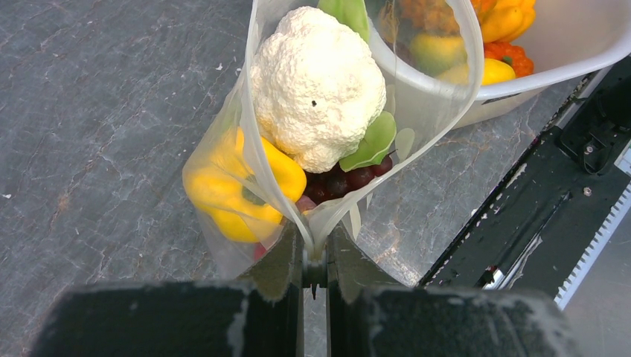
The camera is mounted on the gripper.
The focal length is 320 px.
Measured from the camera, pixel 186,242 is 33.8 centimetres away.
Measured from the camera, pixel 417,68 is 22.7 centimetres away.
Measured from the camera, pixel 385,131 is 22.1 centimetres away.
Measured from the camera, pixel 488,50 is 38.0 centimetres away.
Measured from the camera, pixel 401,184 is 37.8 centimetres away.
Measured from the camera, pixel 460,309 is 3.2 centimetres away.
